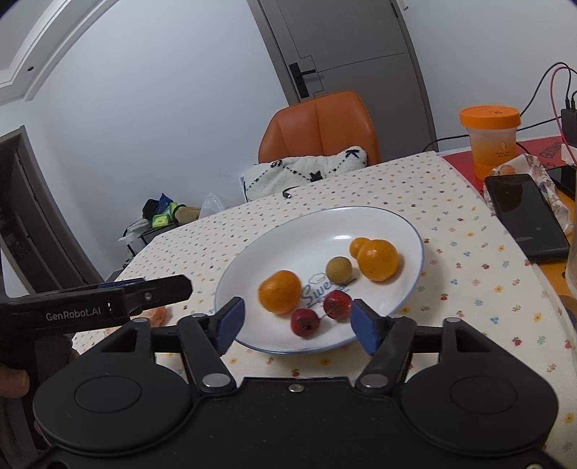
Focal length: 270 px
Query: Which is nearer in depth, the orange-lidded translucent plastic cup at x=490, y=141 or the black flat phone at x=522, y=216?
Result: The black flat phone is the nearer one.
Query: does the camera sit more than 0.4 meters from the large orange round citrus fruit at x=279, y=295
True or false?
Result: false
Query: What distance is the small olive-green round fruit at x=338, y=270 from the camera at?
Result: The camera is 25.0 centimeters from the small olive-green round fruit at x=338, y=270.
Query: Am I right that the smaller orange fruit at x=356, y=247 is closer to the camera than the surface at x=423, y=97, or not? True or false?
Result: true
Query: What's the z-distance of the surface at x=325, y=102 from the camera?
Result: About 90.2 centimeters from the camera.
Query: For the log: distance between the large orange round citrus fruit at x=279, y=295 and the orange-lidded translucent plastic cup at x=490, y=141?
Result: About 35.1 centimeters, straight-line.
